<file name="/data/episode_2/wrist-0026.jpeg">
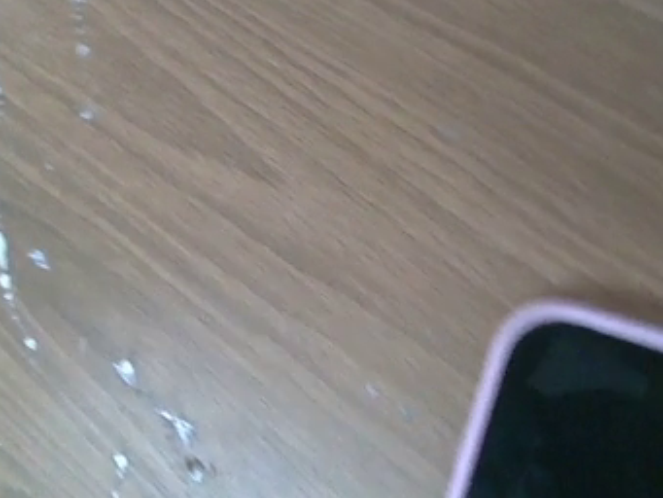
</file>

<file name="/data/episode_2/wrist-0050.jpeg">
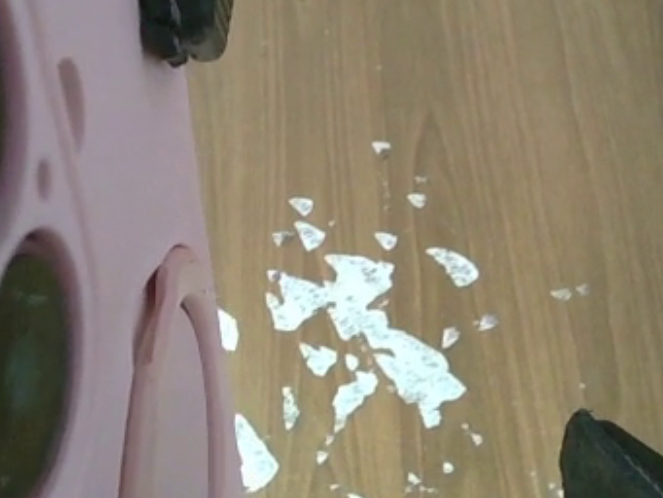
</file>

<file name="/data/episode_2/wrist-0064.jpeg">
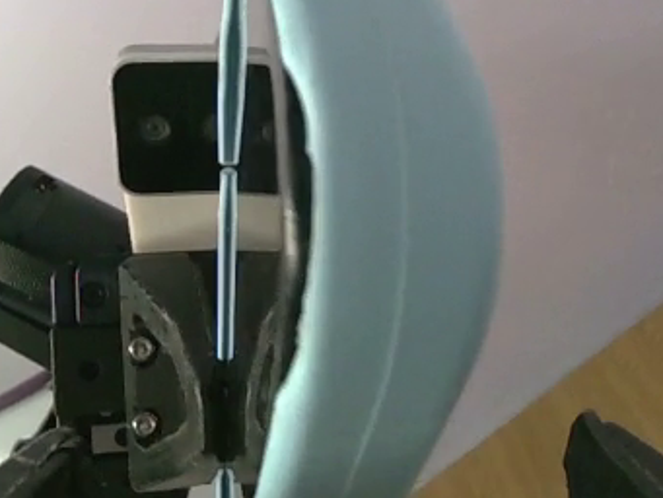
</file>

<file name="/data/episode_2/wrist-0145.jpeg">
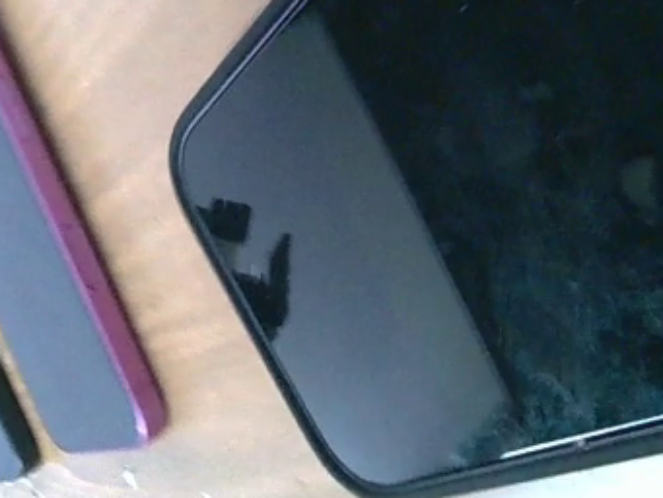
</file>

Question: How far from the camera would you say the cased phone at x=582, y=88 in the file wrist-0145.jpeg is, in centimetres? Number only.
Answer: 7.9

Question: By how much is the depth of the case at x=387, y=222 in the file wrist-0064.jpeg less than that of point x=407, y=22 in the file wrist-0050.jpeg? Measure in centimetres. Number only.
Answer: 38.6

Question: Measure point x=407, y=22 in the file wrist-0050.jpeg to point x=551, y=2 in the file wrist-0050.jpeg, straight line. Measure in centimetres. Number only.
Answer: 8.3

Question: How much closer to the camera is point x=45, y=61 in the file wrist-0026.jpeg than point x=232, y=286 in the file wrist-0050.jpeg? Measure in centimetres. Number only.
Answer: 12.9

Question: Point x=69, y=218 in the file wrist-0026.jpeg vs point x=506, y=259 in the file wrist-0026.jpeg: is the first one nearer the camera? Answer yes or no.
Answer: no

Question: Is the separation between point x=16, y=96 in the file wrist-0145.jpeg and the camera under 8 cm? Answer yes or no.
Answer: no

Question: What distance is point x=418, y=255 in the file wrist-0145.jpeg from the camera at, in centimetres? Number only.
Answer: 10.3

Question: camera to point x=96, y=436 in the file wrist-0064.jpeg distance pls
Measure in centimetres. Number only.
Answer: 23.6

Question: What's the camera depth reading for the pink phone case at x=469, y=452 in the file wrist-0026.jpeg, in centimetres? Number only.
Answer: 18.2

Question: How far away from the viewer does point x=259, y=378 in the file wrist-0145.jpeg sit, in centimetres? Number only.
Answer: 16.1

